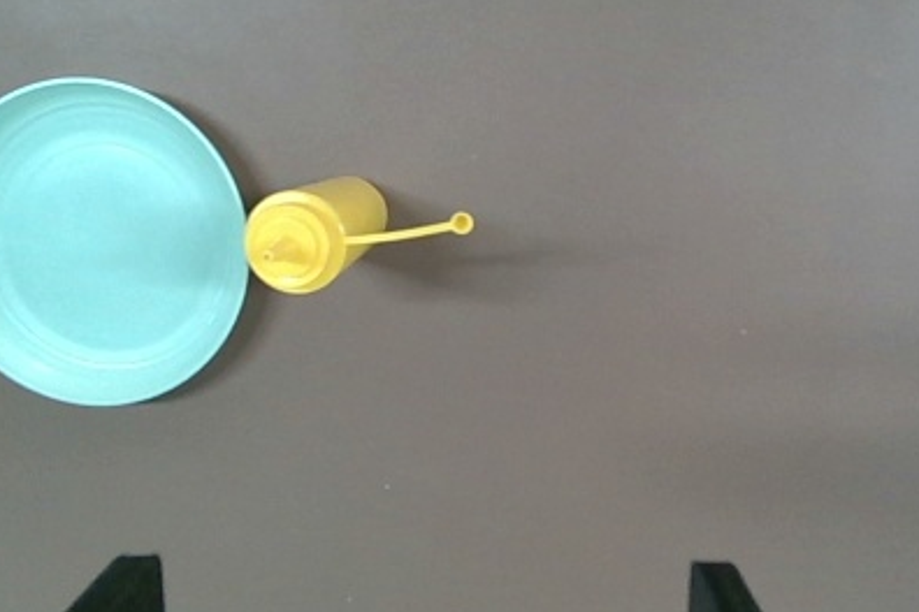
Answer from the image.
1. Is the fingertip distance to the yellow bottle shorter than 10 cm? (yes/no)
no
